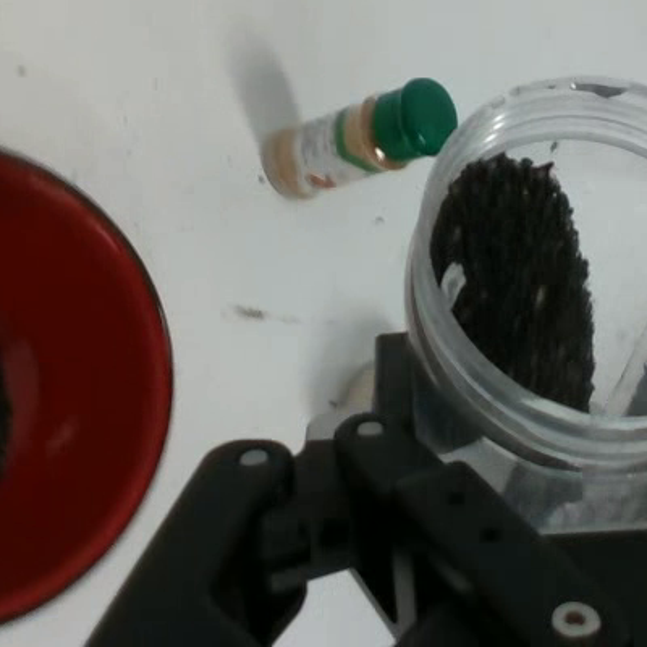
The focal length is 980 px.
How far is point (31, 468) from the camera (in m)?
0.36
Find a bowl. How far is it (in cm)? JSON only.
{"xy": [112, 358], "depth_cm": 37.0}
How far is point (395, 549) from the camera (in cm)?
12.2
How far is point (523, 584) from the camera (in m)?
0.10
